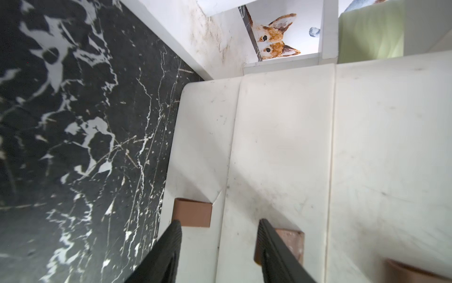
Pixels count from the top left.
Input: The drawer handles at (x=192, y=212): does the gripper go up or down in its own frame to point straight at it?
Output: Down
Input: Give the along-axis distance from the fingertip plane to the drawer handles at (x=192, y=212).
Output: 36 millimeters
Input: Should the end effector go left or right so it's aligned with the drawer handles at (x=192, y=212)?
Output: Left
